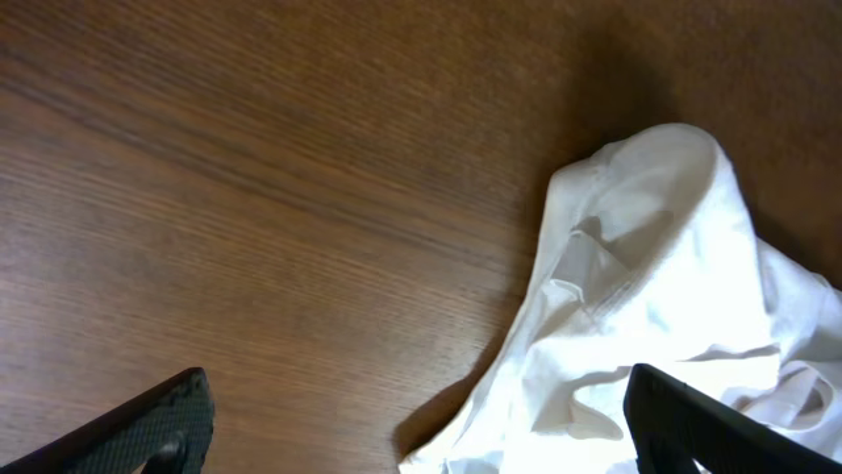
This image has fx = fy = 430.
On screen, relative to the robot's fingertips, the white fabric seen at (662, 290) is higher.
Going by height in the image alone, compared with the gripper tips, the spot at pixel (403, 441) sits lower.
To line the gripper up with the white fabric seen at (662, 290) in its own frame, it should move 0.10 m right and 0.02 m down.
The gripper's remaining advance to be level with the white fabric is 0.07 m.
